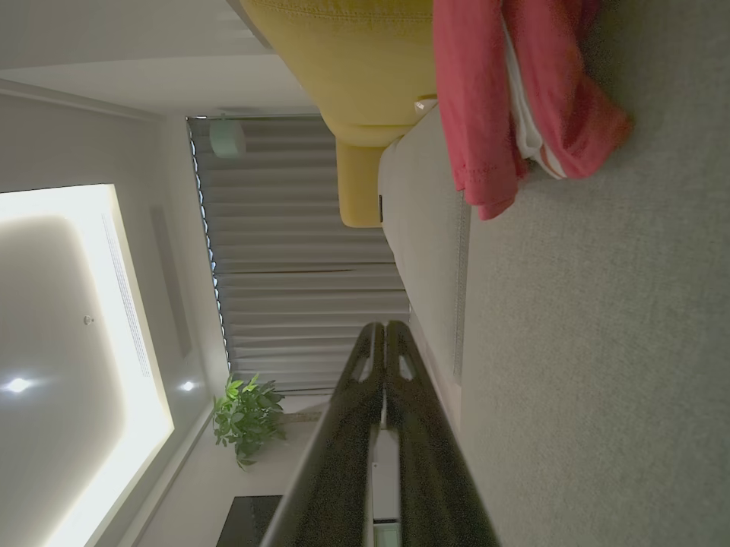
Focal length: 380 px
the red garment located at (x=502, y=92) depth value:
0.6 ft
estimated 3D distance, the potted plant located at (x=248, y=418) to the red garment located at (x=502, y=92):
12.1 ft
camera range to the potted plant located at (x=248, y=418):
11.1 ft
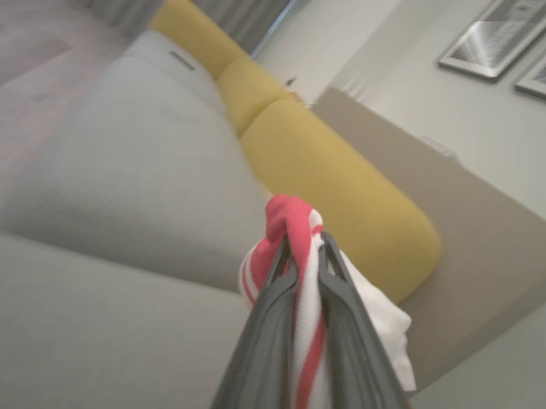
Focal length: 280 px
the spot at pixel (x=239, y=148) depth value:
4.1 ft
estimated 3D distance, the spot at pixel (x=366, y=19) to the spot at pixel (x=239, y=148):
4.3 ft
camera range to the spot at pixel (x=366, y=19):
5.7 ft
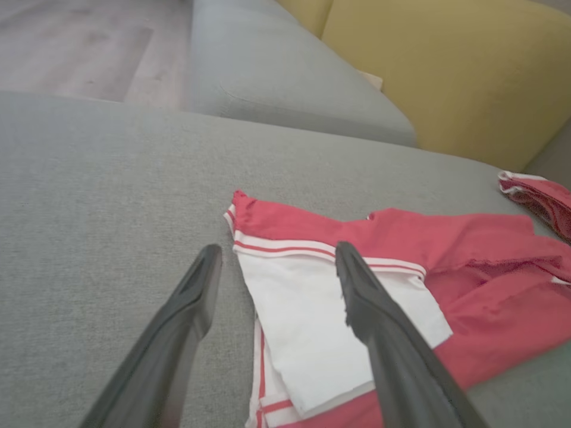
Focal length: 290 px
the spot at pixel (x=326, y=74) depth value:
2.6 ft
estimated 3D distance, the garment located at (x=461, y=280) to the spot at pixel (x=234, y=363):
0.7 ft
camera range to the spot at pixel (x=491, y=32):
2.2 ft
